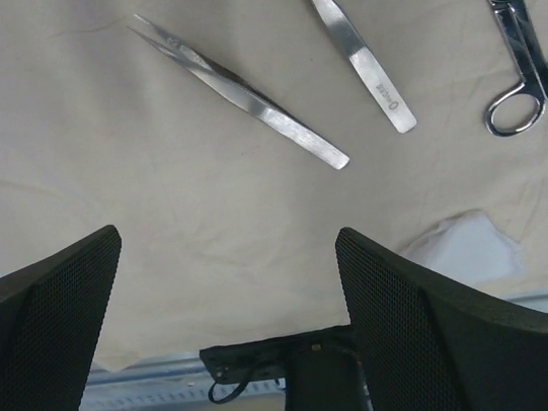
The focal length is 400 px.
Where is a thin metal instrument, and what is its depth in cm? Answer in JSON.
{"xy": [225, 81], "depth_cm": 18.0}
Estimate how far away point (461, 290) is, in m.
0.087
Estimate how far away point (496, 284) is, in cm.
28.5
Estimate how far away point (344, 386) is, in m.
0.294
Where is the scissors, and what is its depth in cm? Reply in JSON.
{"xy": [520, 23], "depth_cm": 16.4}
